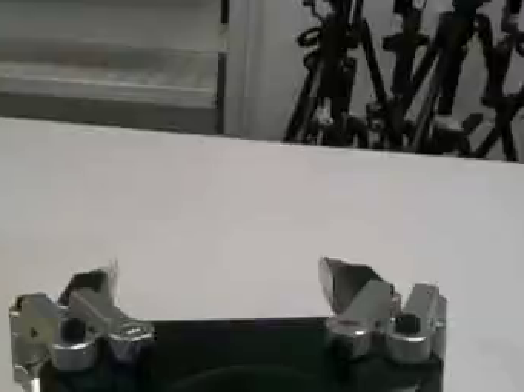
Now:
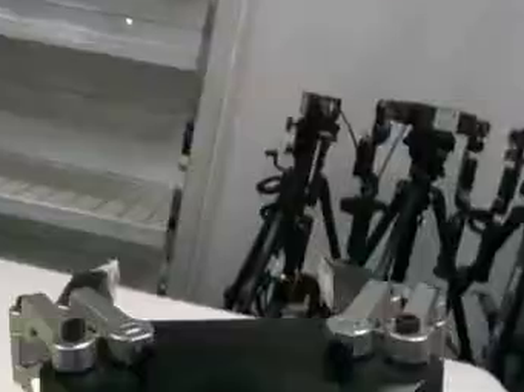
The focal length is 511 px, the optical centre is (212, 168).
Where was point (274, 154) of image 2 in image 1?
[311, 3]
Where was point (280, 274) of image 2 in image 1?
[328, 120]
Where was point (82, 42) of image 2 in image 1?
out of view
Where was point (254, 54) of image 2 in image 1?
out of view
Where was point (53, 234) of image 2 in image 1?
[108, 114]
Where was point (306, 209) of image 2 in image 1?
[349, 53]
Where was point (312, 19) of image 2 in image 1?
out of view
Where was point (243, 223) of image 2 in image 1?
[288, 73]
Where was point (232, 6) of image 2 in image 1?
out of view
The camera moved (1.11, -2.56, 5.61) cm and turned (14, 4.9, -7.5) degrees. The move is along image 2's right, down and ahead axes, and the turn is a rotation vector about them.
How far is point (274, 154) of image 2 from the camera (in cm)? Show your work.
Match in image 1: (311, 3)
Lens distortion: small
Corrected for the turn = (311, 3) rotated by (-14, -4.9, 7.5) degrees = (274, 145)
Disparity in y = 145 - 154 = -9 px, too small to triangulate
Depth by eye ~ 120.9 cm
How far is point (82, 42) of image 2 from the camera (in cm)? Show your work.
Match in image 1: out of view, so can't triangulate
Depth by eye ~ 102.4 cm
